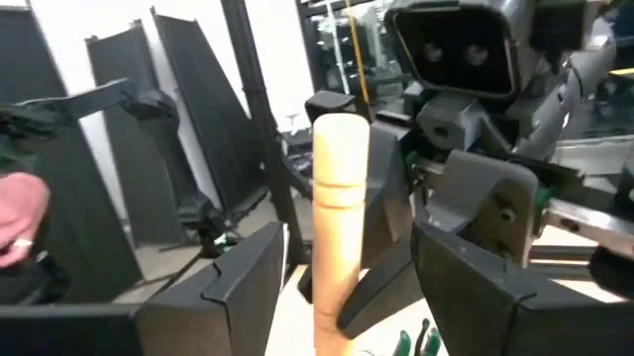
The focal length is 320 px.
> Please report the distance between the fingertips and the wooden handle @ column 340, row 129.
It measures 3.7 centimetres.
